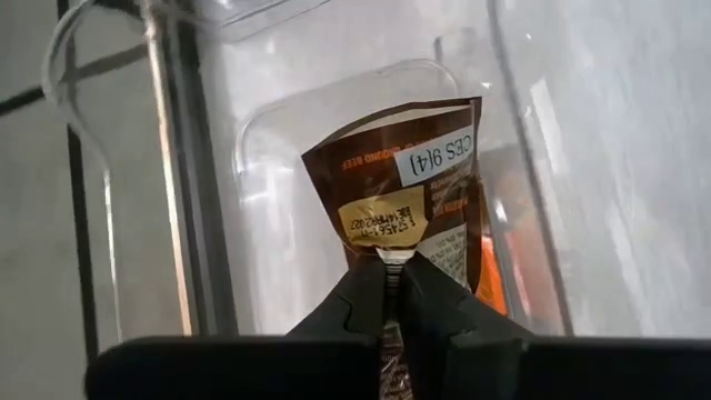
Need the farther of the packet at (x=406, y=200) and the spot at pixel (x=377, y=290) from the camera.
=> the packet at (x=406, y=200)
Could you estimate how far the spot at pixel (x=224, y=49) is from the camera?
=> around 248 mm
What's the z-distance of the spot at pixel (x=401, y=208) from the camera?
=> around 97 mm
